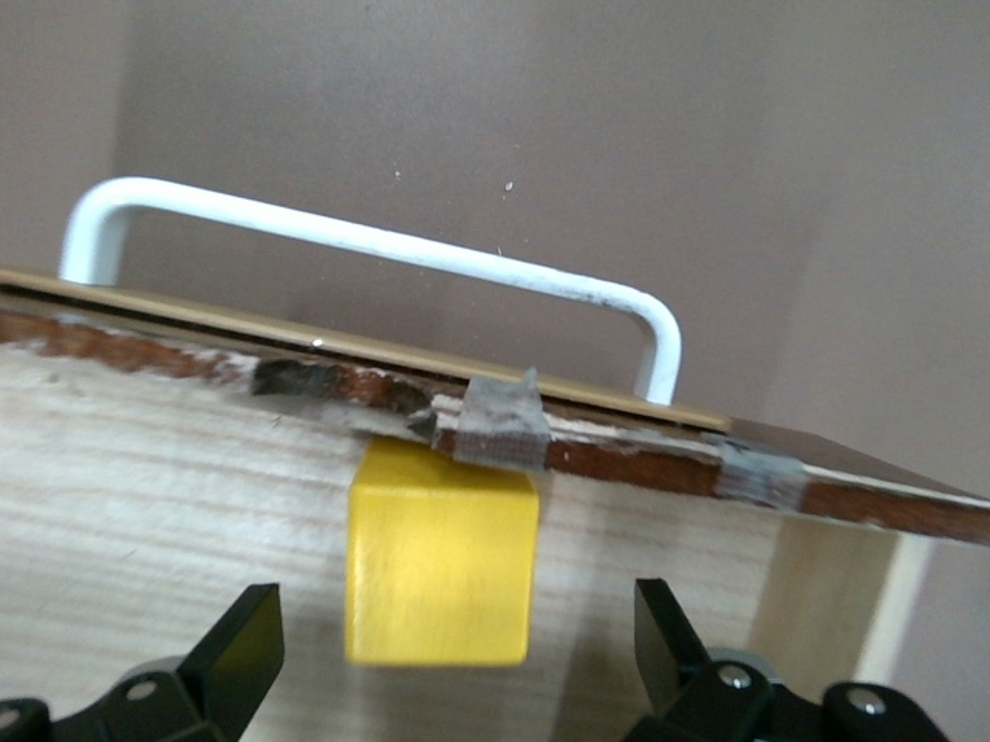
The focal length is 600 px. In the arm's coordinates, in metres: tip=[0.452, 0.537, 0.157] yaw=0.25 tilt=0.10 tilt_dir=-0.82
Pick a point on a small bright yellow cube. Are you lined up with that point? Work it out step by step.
Small bright yellow cube: at (441, 541)
Going straight down, the gripper lands at: (459, 591)
Gap right in the picture ≈ -0.004 m
Gap up in the picture ≈ 0.026 m
Picture right, in the arm's axes = (cos(yaw), sin(yaw)) = (cos(0.25), sin(0.25)) = (0.969, 0.247)
Picture up, in the arm's axes = (-sin(yaw), cos(yaw)) = (-0.247, 0.969)
Move = gap right × picture right + gap up × picture up = -0.004 × (0.969, 0.247) + 0.026 × (-0.247, 0.969) = (-0.010, 0.024) m
New position = tip + move = (0.452, 0.537) + (-0.010, 0.024) = (0.442, 0.561) m
Distance to move = √((-0.010)² + 0.024²) = 0.026 m
Lined up (within 0.02 m)? 0.026 ≥ 0.02, so no
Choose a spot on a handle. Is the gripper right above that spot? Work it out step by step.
Handle: at (104, 212)
Going straight down, the gripper lands at: (459, 591)
Gap right in the picture ≈ -0.085 m
Gap up in the picture ≈ 0.102 m
Picture right, in the arm's axes = (cos(yaw), sin(yaw)) = (cos(0.25), sin(0.25)) = (0.969, 0.247)
Picture up, in the arm's axes = (-sin(yaw), cos(yaw)) = (-0.247, 0.969)
Move = gap right × picture right + gap up × picture up = -0.085 × (0.969, 0.247) + 0.102 × (-0.247, 0.969) = (-0.108, 0.078) m
New position = tip + move = (0.452, 0.537) + (-0.108, 0.078) = (0.344, 0.615) m
Distance to move = √((-0.108)² + 0.078²) = 0.133 m
Lined up (within 0.02 m)? 0.133 ≥ 0.02, so no
